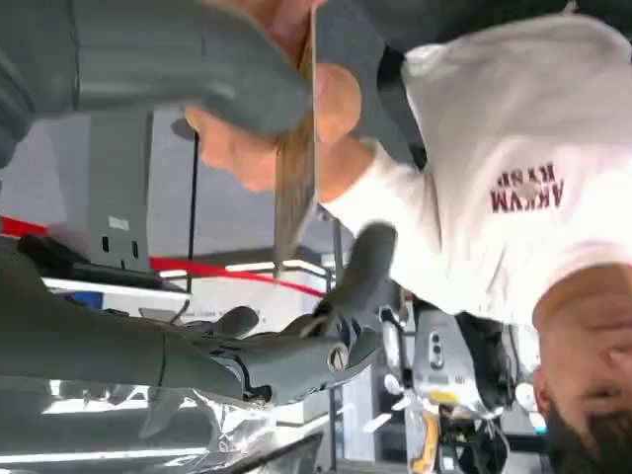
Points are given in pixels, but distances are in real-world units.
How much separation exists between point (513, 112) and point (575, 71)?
3.95 inches

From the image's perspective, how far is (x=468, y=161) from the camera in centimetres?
66.3

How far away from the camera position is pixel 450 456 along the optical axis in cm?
154.0

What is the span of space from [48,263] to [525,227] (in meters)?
1.009

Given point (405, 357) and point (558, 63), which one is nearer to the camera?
point (558, 63)

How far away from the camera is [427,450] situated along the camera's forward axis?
1548 mm

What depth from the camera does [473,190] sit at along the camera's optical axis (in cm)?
64.9

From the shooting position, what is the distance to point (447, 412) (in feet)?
5.147

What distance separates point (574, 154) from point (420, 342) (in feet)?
3.833

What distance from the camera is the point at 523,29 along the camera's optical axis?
0.703 metres

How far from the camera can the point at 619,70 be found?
626mm

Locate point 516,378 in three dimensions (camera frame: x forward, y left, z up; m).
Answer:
(1.504, -0.689, -0.489)

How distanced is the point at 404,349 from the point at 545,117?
1268 millimetres

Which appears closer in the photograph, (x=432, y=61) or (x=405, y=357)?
(x=432, y=61)

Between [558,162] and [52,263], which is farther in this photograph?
[52,263]

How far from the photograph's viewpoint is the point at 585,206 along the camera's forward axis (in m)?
0.590

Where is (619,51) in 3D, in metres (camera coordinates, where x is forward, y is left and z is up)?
(0.652, -0.443, 0.271)

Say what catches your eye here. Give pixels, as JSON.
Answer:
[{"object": "card", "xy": [297, 188]}]
